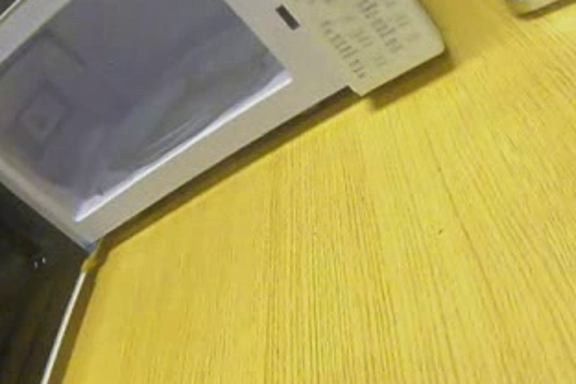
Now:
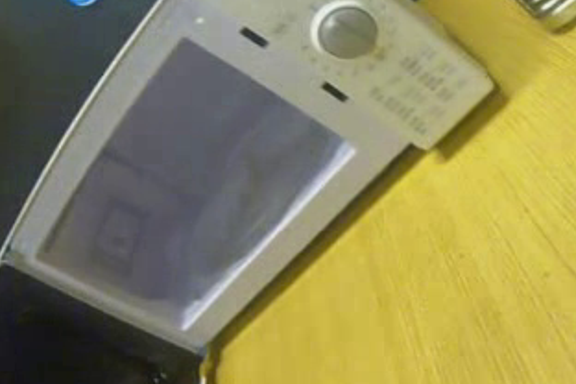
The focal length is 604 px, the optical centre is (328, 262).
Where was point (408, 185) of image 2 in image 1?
[333, 125]
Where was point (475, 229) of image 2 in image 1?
[384, 178]
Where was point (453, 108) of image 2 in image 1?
[397, 60]
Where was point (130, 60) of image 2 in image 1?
out of view
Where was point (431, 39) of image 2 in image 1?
out of view
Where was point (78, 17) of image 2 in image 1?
out of view
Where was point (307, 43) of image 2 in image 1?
out of view
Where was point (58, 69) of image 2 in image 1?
out of view
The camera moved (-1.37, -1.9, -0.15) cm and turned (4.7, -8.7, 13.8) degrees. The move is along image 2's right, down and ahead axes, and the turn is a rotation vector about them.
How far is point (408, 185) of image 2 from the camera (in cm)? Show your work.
Match in image 1: (333, 125)
Lens distortion: too large to triangulate
Depth by eye: about 46.8 cm
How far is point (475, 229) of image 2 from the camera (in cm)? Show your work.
Match in image 1: (384, 178)
Lens distortion: too large to triangulate
Depth by eye: about 37.5 cm
